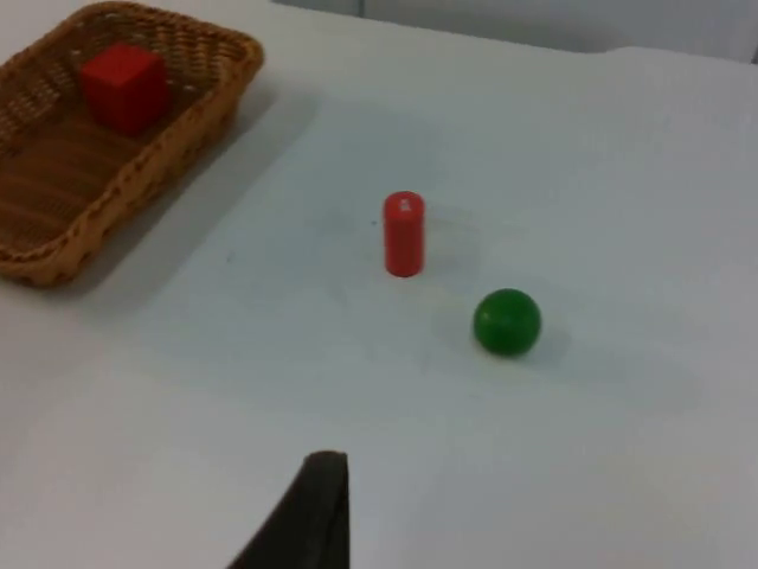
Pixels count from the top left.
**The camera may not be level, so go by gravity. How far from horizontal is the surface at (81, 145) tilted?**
1 degree

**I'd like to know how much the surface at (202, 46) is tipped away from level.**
72 degrees

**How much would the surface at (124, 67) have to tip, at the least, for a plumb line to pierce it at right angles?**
2 degrees

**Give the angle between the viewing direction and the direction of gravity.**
42 degrees

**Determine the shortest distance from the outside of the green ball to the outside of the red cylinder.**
0.066 m

